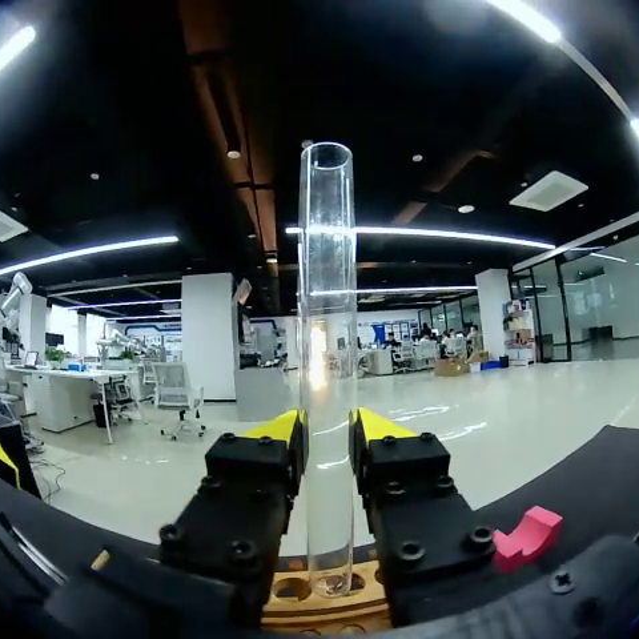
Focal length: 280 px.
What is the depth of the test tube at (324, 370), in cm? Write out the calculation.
True size ≈ 1.9 cm
Endpoints: (300, 370), (356, 370)
Apparent size = 356 - 300 = 56 px
Depth = focal length · true size / apparent size = 280 · 1.9 / 56 = 9.5 cm
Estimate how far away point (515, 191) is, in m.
3.144
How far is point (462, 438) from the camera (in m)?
2.322
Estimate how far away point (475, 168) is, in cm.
285.4
